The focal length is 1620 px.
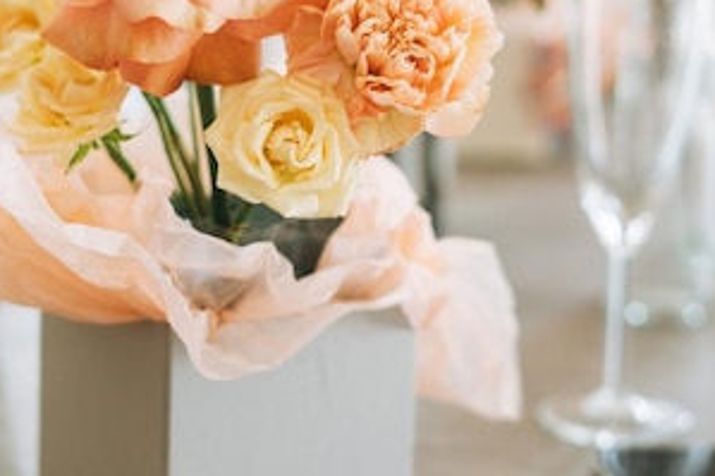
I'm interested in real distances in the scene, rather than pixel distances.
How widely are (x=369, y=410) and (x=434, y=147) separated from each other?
51cm

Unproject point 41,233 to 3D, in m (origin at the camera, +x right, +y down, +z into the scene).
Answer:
(-0.12, 0.00, 0.61)

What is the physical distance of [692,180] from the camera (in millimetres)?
1218

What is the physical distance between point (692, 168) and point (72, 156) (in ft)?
2.37

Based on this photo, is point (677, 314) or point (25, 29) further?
point (677, 314)

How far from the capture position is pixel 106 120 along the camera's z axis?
0.58 metres

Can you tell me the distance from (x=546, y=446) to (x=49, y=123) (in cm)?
37

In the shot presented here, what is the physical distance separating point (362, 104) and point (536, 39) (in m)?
1.00

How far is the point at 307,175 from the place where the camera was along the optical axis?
1.84 ft

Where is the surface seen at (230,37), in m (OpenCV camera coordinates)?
(-0.04, -0.07, 0.57)

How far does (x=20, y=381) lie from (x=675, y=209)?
20.8 inches

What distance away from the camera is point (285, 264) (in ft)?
2.02

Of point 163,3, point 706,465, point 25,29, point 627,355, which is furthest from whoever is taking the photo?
point 627,355

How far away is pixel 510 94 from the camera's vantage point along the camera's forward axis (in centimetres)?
153

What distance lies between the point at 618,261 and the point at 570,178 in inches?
25.5

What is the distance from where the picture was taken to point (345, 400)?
67 cm

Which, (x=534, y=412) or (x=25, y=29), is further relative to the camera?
(x=534, y=412)

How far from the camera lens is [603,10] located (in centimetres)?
88

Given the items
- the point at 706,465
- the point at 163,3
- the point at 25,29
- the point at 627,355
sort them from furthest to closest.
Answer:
the point at 627,355
the point at 706,465
the point at 25,29
the point at 163,3

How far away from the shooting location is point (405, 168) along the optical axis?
1.13m

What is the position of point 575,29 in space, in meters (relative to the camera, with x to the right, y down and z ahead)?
(0.12, -0.11, 0.88)

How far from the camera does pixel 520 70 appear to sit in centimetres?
153

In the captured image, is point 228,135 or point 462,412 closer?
point 228,135
